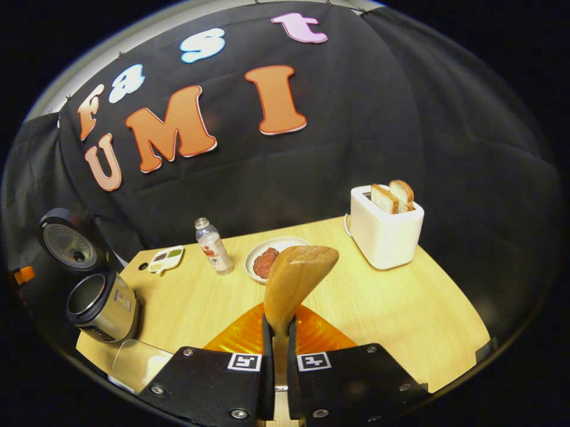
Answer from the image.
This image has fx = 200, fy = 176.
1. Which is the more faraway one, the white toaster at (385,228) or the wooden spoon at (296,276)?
My answer is the white toaster.
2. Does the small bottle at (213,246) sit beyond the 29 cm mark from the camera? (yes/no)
Yes
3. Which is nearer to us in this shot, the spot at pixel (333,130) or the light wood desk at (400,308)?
Closer: the light wood desk at (400,308)
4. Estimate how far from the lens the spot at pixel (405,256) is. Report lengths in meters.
Depth: 0.367 m.
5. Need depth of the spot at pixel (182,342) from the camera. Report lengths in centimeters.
It's roughly 28.1 cm from the lens.
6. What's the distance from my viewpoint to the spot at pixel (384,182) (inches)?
About 26.0 in.
